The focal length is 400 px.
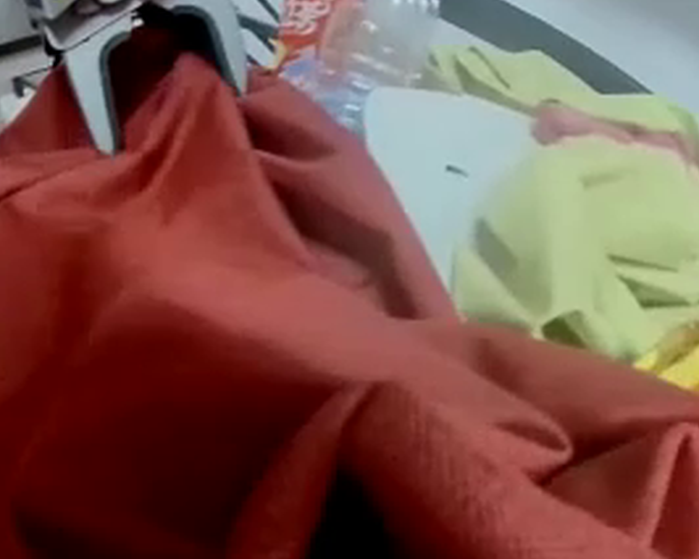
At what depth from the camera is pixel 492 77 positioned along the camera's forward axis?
50.4cm

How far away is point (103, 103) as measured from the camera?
0.283 m

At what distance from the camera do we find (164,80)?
1.025ft

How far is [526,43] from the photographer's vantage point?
0.647 m

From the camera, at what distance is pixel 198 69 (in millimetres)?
314
